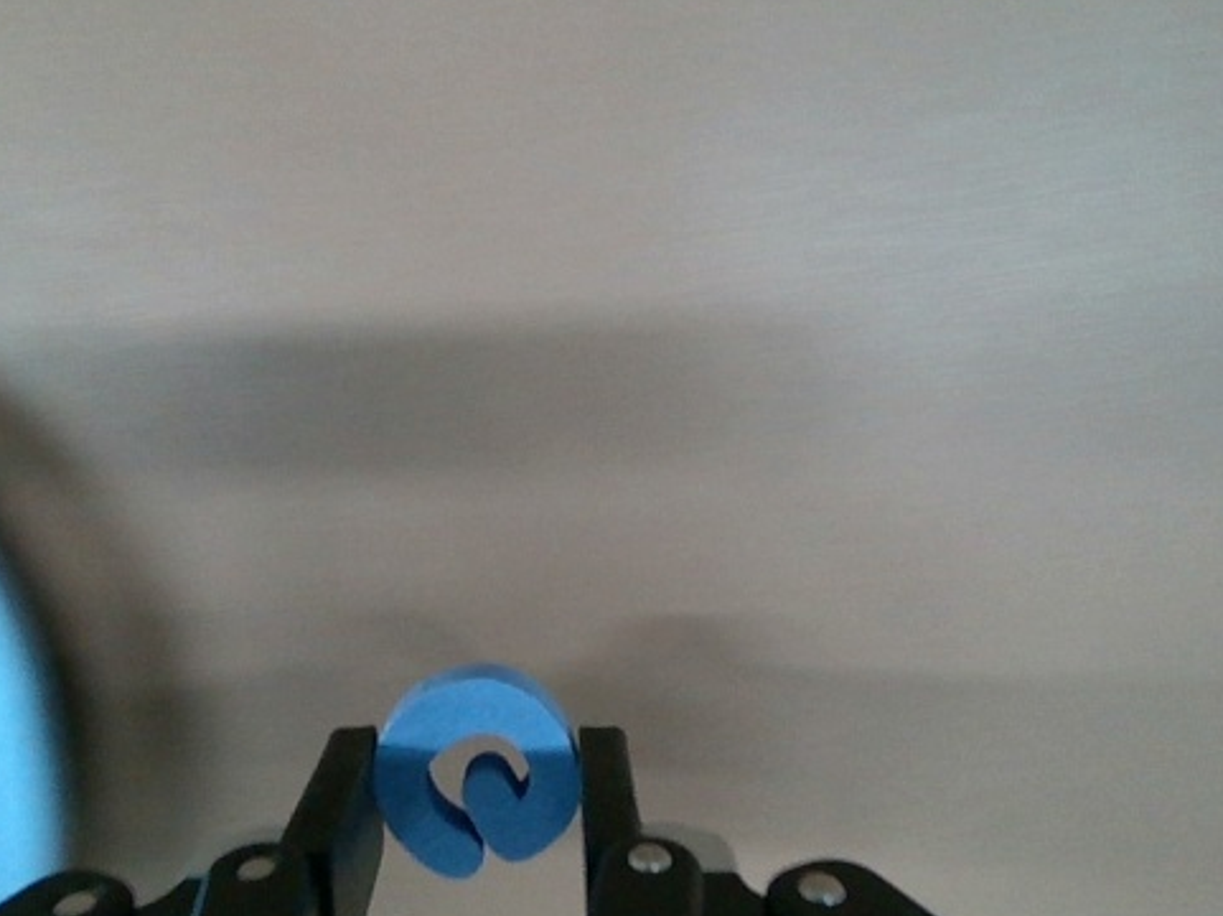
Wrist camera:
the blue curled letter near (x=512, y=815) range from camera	14 cm
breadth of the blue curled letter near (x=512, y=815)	3 cm
